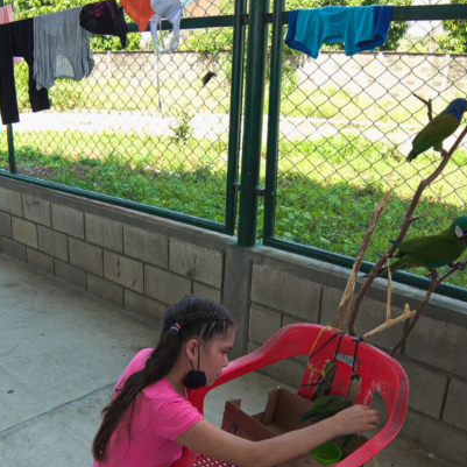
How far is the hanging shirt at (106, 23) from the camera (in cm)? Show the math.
Opposite edges: (82, 6), (126, 46)
Physical size ≈ 31.0 cm
Size in the image = √((126 − 82)² + (46 − 6)²) = 59 px
Focal length ≈ 600 px
Distance = focal length × physical size ÷ size in the image = 600 × 31.0 ÷ 59 = 315.3 cm
